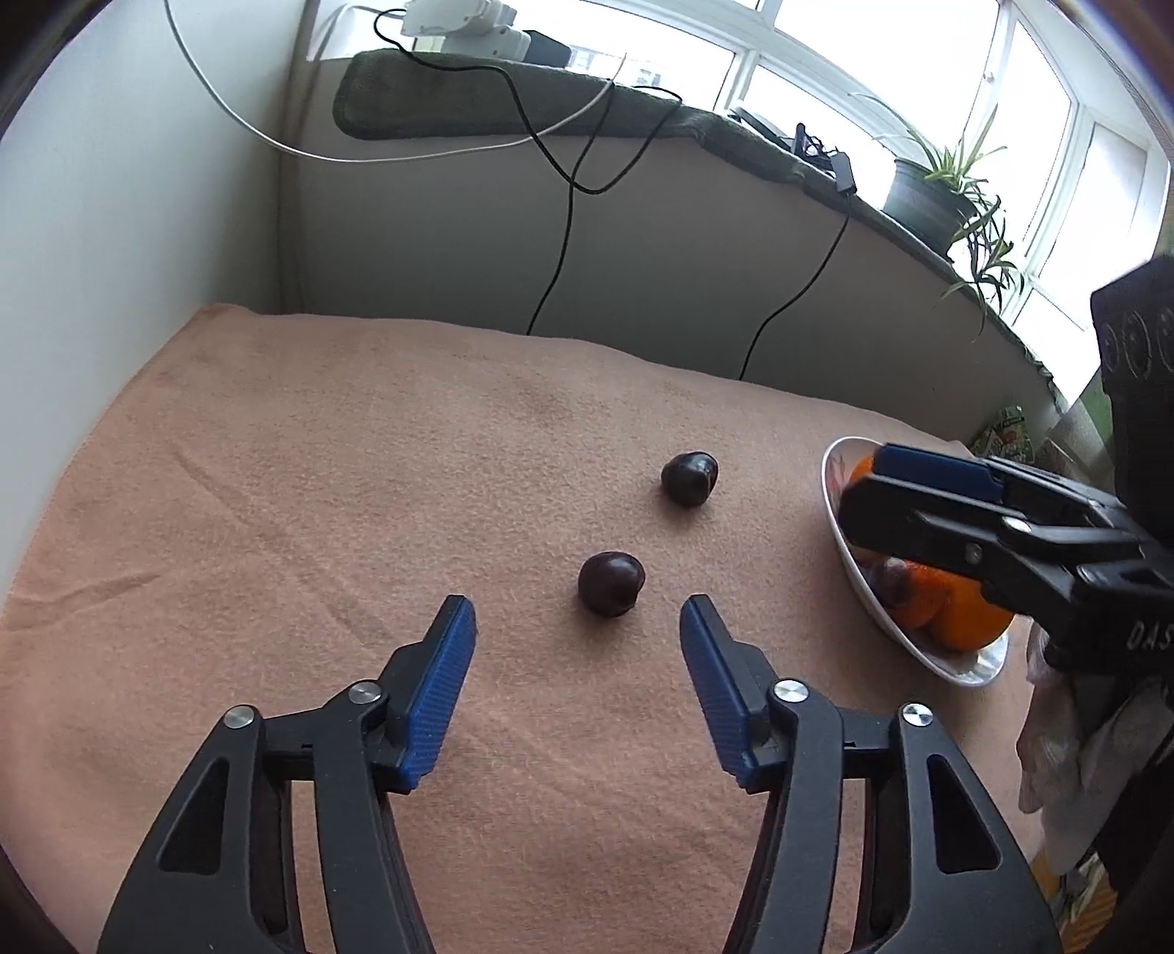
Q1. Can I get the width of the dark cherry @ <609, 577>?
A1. ~2.3 cm

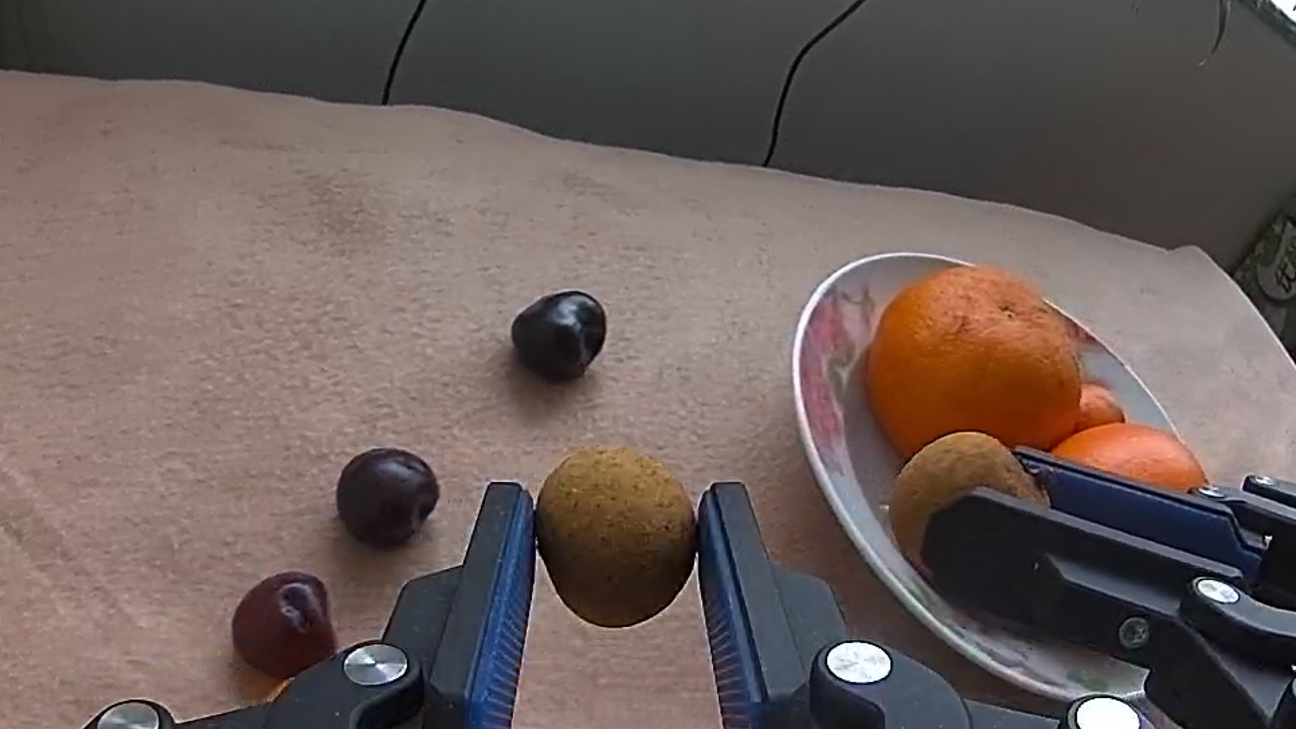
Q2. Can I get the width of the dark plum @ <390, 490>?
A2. ~2.3 cm

